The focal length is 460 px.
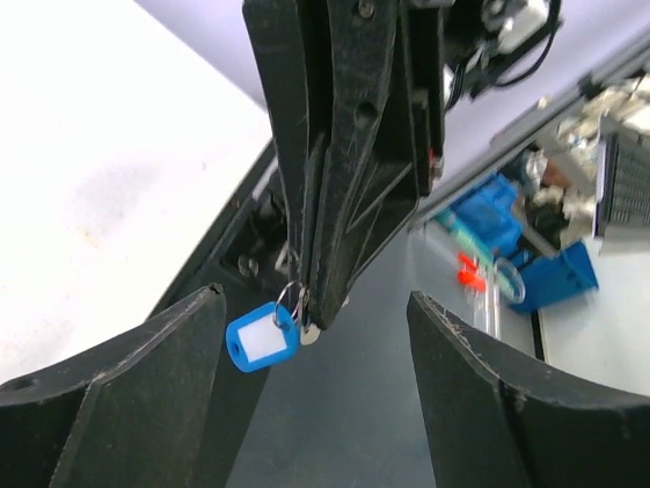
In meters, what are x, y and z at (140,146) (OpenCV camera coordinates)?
(-0.245, -0.130, 0.606)

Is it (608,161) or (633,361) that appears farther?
(633,361)

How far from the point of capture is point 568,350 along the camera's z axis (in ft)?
8.190

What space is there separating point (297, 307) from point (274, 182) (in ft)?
1.606

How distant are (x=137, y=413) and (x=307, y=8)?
5.44 inches

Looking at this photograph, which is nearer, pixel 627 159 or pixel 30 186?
pixel 30 186

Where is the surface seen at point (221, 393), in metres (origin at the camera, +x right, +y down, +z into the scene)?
(-0.115, 0.166, 0.506)

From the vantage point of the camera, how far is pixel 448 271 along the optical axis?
37.41 inches

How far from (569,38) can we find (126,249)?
67.7 cm

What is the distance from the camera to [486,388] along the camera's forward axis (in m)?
0.074

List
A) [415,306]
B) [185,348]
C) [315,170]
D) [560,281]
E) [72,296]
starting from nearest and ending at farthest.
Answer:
[185,348]
[415,306]
[315,170]
[72,296]
[560,281]

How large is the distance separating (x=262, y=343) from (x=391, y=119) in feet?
0.333

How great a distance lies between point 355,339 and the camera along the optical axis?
2.232 feet

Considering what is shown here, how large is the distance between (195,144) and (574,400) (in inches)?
26.35

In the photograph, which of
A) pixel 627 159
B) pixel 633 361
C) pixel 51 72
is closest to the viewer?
pixel 51 72

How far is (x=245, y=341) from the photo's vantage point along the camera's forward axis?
0.177 m

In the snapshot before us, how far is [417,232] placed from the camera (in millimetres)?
947

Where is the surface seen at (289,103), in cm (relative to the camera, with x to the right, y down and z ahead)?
(-1.3, -5.2, 16.9)

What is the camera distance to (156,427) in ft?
0.312

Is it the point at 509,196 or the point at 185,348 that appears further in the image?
the point at 509,196

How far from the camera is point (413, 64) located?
0.176 meters

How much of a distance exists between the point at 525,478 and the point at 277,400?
1.695 feet

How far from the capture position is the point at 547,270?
253.9 centimetres
